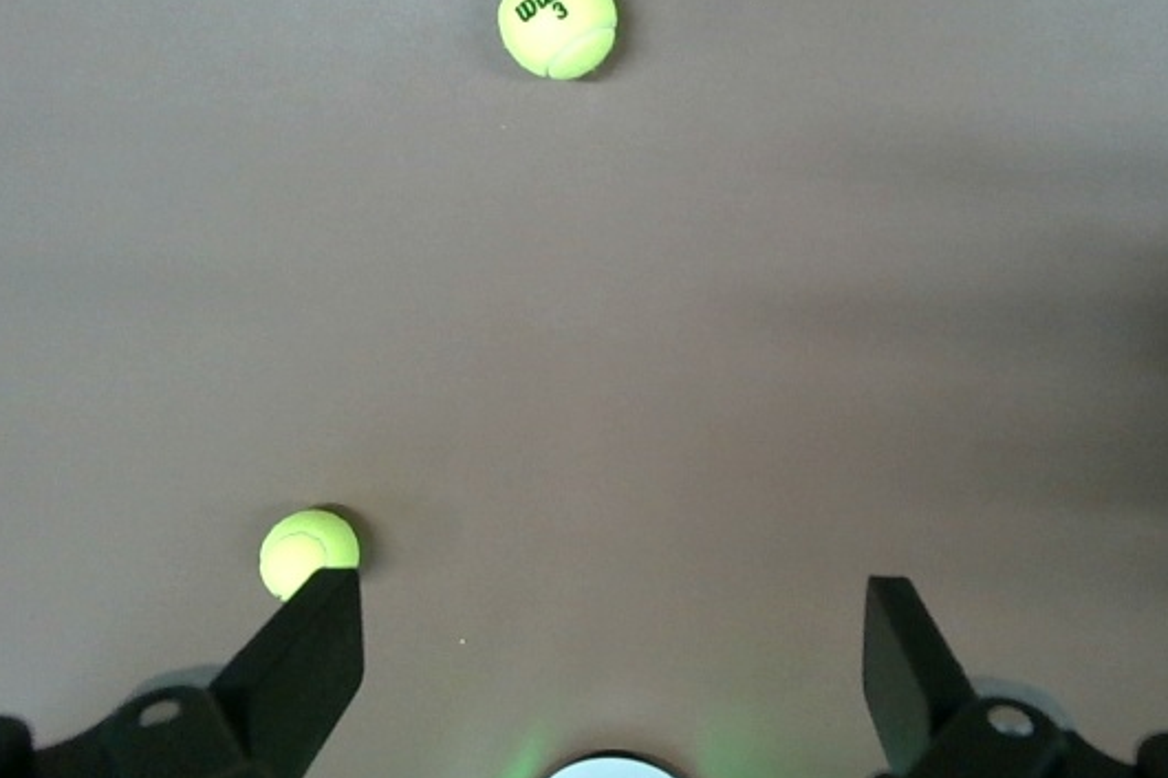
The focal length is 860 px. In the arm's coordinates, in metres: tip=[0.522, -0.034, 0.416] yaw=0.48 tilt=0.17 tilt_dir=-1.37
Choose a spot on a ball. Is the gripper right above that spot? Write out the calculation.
Ball: pixel (556, 5)
Going straight down, the gripper lands at: (680, 236)
Gap right in the picture ≈ -0.065 m
Gap up in the picture ≈ 0.144 m
Picture right, in the arm's axes = (cos(yaw), sin(yaw)) = (cos(0.48), sin(0.48)) = (0.887, 0.462)
Picture up, in the arm's axes = (-sin(yaw), cos(yaw)) = (-0.462, 0.887)
Move = gap right · picture right + gap up · picture up = -0.065 · (0.887, 0.462) + 0.144 · (-0.462, 0.887) = (-0.124, 0.098) m
New position = tip + move = (0.522, -0.034) + (-0.124, 0.098) = (0.398, 0.064) m
Length of the move = √((-0.124)² + 0.098²) = 0.158 m
Lined up (within 0.02 m)? 0.158 ≥ 0.02, so no
